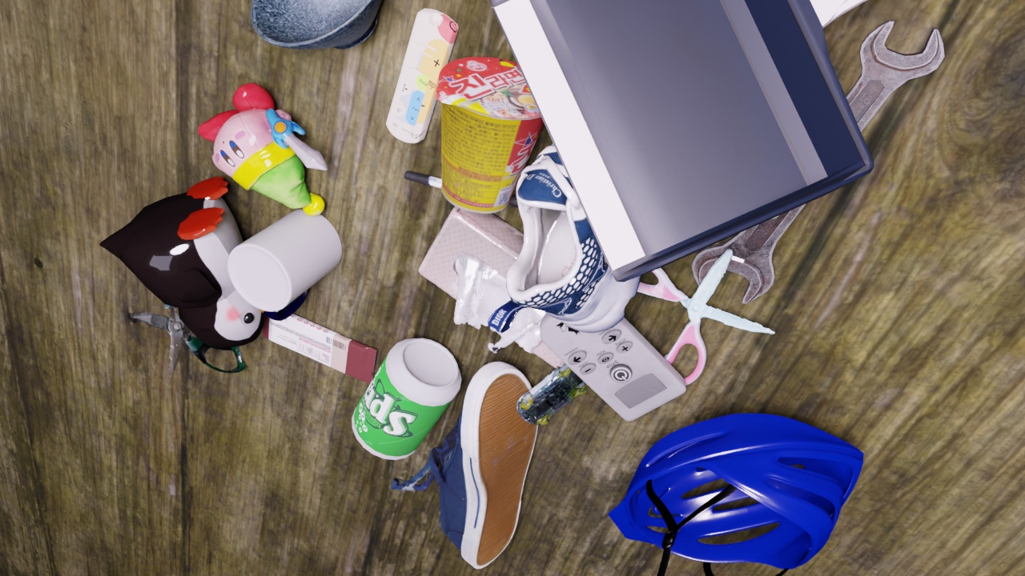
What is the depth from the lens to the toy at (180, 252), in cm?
83.5
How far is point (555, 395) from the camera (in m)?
0.77
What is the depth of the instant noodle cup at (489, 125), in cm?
65.2
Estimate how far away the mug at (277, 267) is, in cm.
80.5
